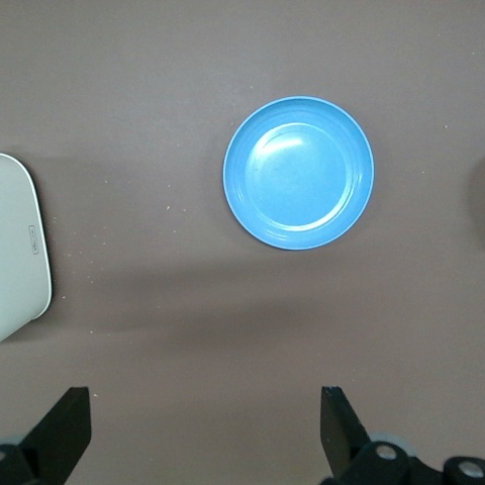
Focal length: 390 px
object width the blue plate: 20.0 centimetres
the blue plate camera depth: 52.6 centimetres
